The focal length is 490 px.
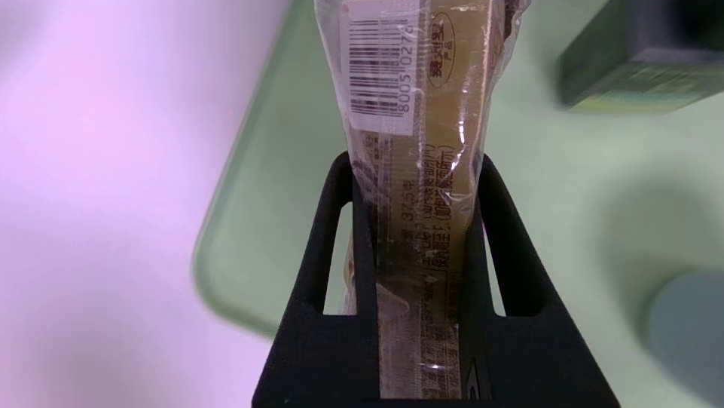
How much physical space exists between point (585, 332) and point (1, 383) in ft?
1.21

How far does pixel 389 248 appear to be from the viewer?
0.10m

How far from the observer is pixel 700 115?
0.27 meters

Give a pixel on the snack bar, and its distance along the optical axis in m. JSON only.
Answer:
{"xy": [420, 136], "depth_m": 0.086}

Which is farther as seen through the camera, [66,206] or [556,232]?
[66,206]

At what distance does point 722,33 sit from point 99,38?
1.126ft

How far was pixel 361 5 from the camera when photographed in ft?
0.27

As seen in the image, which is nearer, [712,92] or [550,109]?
[712,92]

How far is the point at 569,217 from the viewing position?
0.28m

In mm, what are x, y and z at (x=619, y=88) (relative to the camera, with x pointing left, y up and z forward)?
(-118, 53, 221)

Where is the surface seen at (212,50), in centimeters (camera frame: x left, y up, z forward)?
(9.7, 10.0, 31.2)

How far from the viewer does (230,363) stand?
11.99 inches

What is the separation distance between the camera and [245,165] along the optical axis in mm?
306

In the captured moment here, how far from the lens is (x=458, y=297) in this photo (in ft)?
0.31

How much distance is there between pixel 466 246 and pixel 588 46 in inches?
7.03

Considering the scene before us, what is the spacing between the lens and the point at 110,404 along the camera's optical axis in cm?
31.4

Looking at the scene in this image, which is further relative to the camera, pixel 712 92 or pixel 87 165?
pixel 87 165

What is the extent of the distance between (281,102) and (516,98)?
143 mm
